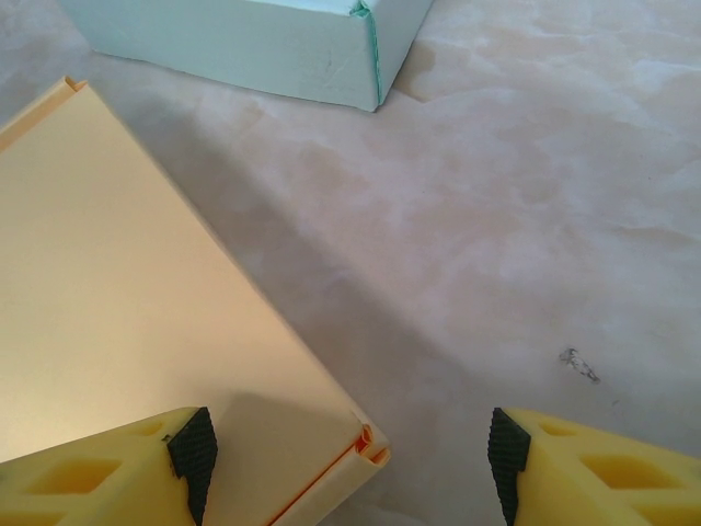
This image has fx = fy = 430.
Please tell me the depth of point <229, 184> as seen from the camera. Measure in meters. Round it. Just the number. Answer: 0.17
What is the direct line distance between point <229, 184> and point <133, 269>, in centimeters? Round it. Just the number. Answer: 6
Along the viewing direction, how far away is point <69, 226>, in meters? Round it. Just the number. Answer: 0.12
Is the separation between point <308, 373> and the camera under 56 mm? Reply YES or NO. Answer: NO
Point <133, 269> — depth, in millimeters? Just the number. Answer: 115
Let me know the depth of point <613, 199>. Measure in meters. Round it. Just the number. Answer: 0.14
